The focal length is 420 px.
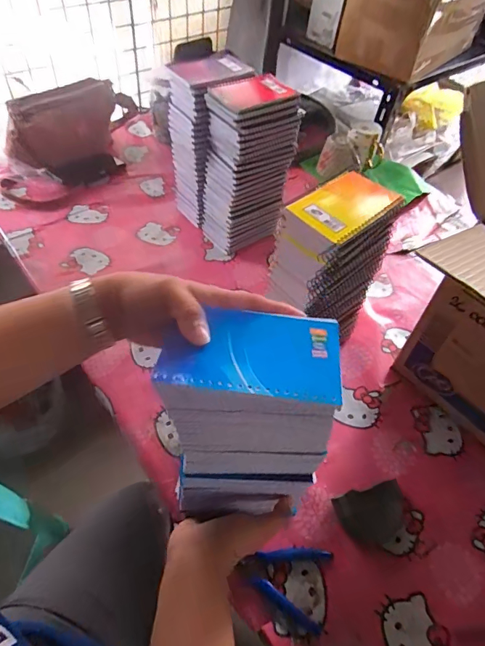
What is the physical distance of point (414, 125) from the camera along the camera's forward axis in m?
1.331

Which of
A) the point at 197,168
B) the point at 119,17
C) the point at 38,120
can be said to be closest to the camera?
the point at 197,168

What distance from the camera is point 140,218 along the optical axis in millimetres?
892

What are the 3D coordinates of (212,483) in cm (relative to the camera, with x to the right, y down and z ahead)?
(-3.1, 16.2, 43.0)

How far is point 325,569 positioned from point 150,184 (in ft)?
2.731

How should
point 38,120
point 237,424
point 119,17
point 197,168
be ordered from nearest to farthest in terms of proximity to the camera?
point 237,424
point 197,168
point 38,120
point 119,17

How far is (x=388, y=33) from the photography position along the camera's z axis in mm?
1008

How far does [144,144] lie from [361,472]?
944 mm

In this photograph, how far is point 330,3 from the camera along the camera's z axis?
1.083 meters

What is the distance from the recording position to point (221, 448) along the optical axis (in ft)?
1.257

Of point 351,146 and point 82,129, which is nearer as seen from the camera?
point 82,129

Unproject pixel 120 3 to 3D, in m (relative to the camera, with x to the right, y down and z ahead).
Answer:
(-0.285, -0.750, 0.995)

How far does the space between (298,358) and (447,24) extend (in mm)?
1107

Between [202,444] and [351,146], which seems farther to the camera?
[351,146]

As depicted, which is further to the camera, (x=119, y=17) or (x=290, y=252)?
(x=119, y=17)

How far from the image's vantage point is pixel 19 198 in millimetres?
892

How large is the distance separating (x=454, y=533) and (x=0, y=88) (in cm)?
121.2

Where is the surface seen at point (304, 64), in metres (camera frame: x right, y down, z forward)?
(0.208, -0.864, 1.419)

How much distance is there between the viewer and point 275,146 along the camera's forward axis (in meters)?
0.727

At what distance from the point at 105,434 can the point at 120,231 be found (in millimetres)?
657

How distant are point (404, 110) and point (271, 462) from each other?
4.300ft

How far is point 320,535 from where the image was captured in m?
0.531

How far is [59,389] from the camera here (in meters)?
1.244
